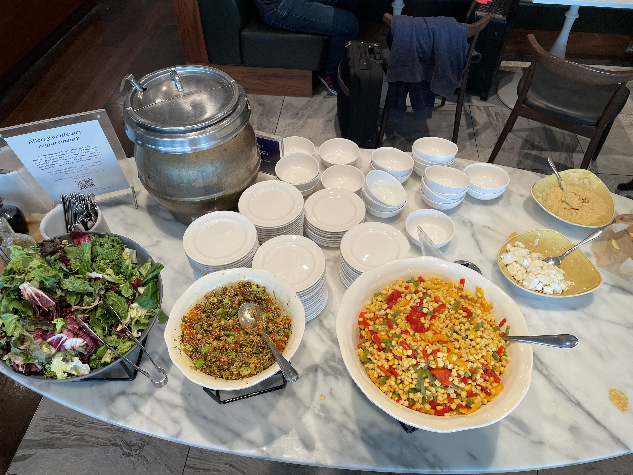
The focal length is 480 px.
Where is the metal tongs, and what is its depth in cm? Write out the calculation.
Location: (118, 354)
Edges: (75, 318), (166, 383)
Span in the image = √((166 - 75)² + (383 - 318)²) = 112 px
True span ≈ 21.4 cm
Depth = focal length × true span / span in the image = 480 × 21.4 / 112 = 91.7 cm
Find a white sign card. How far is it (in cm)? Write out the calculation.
Location: (70, 159)
Edges: (4, 139), (125, 175)
Span in the image = √((125 - 4)² + (175 - 139)²) = 126 px
True span ≈ 31.6 cm
Depth = focal length × true span / span in the image = 480 × 31.6 / 126 = 120.4 cm
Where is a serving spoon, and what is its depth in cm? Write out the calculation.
Location: (258, 327)
Edges: (242, 304), (295, 381)
Span in the image = √((295 - 242)² + (381 - 304)²) = 93 px
True span ≈ 19.0 cm
Depth = focal length × true span / span in the image = 480 × 19.0 / 93 = 98.1 cm
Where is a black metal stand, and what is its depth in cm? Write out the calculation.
Location: (247, 394)
Edges: (212, 398), (287, 382)
Span in the image = √((287 - 212)² + (398 - 382)²) = 77 px
True span ≈ 15.6 cm
Depth = focal length × true span / span in the image = 480 × 15.6 / 77 = 97.2 cm
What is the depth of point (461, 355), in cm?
90.2
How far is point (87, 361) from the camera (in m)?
0.920
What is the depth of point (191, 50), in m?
2.647
